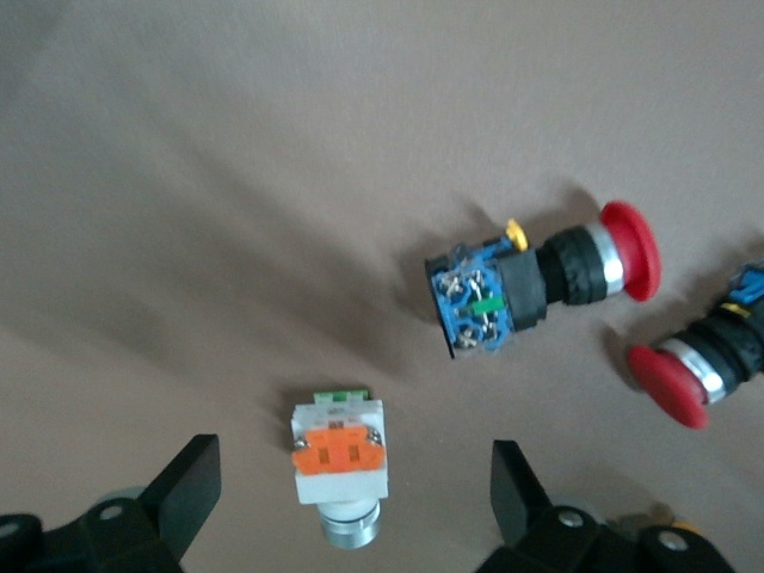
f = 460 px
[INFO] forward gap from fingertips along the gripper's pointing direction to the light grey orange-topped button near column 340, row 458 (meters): 0.01
